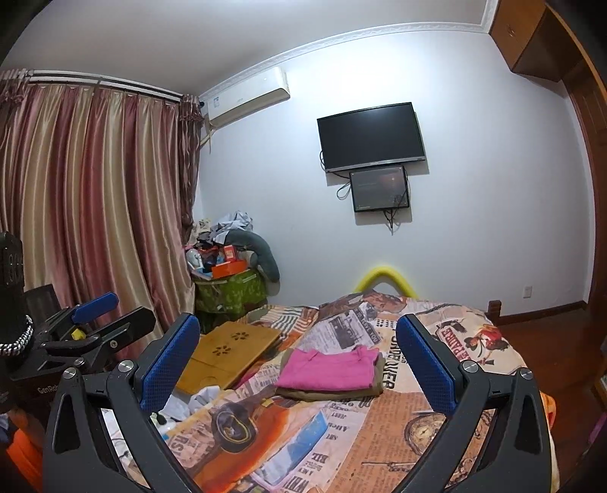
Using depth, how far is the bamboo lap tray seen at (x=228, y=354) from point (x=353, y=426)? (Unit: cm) Around 62.9cm, point to point.
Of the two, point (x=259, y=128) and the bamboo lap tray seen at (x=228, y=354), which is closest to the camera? The bamboo lap tray seen at (x=228, y=354) is nearer.
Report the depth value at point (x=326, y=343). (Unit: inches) Around 31.8in.
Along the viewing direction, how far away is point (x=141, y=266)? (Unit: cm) I'd estimate 157.6cm.
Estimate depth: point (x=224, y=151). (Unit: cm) It's roughly 207.5cm from the lens.
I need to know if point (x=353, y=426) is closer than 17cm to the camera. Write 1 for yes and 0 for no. 0
